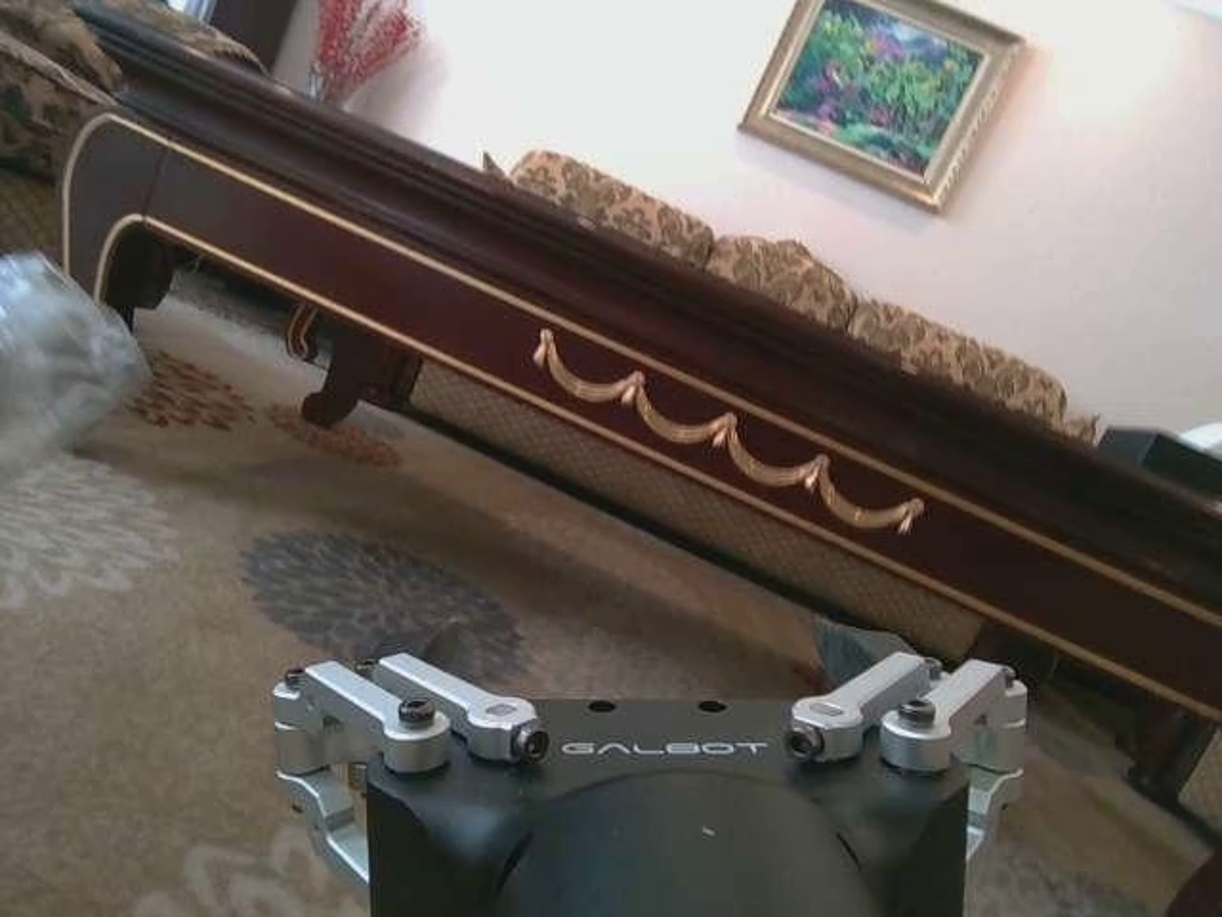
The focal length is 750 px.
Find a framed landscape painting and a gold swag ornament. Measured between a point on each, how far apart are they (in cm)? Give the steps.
Framed landscape painting: pixel (883, 90), depth ≈ 266.1 cm
Gold swag ornament: pixel (726, 444), depth ≈ 81.2 cm
Offset across the image ≈ 158.5 cm
Depth offset = 266.1 - 81.2 = 184.9 cm
Straight-line distance = √(offset across the image² + depth offset²) = √(158.5² + 184.9²) = 243.5 cm
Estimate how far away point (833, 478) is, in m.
0.802
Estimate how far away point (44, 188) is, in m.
1.305
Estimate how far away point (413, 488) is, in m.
1.437
